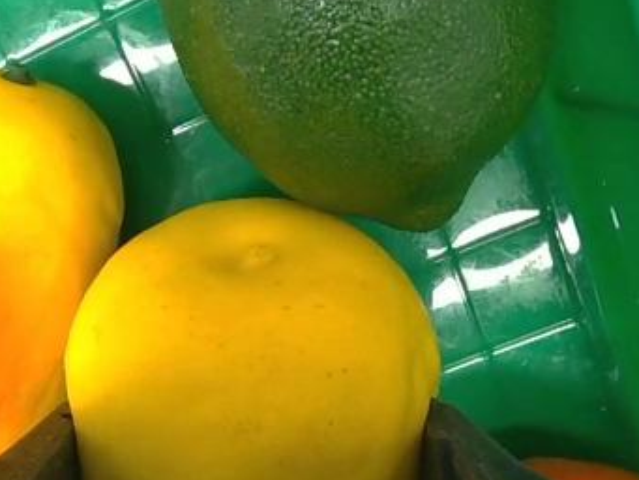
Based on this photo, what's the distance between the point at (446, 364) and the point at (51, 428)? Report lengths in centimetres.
Around 10.5 centimetres.

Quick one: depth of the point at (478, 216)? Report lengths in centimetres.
Roughly 18.1 centimetres from the viewpoint.

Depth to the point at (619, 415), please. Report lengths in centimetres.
Roughly 19.2 centimetres.

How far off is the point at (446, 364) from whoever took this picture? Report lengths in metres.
Approximately 0.189 metres.

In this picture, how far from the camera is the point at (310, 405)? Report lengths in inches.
About 4.4 inches.

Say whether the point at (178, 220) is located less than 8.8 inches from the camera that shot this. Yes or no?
yes

